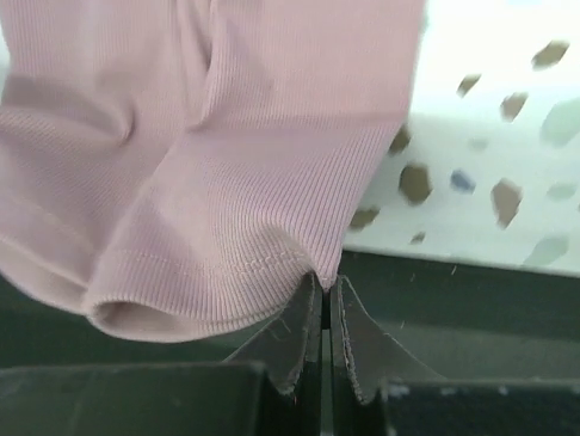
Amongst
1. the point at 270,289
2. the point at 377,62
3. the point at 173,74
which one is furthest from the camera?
the point at 173,74

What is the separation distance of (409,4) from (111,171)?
145mm

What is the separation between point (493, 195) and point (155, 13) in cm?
16.7

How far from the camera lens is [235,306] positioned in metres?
0.150

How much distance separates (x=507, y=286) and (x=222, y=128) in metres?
0.149

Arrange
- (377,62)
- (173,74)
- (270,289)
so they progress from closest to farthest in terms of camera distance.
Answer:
(270,289) < (377,62) < (173,74)

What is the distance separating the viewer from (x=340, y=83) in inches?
7.79

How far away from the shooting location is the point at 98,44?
0.712ft

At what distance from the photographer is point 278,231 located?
14.9cm

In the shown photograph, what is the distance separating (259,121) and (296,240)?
0.269 ft

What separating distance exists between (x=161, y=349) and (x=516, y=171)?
0.693ft

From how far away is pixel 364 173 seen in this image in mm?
171

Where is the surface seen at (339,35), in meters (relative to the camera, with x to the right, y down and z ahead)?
(0.020, -0.075, 0.193)

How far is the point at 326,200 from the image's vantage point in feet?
0.509

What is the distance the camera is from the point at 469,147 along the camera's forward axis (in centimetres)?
19.7

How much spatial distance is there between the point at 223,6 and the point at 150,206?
87 millimetres

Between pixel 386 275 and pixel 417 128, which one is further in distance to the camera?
pixel 386 275

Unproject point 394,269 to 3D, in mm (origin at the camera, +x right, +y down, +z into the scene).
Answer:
(51, 25, 224)

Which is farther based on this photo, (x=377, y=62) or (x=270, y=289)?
(x=377, y=62)

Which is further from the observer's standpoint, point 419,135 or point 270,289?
point 419,135

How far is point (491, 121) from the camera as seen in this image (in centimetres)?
19.2

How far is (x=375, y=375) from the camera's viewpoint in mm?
73

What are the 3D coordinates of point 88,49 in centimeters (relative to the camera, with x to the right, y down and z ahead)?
(-8.9, -7.5, 21.9)
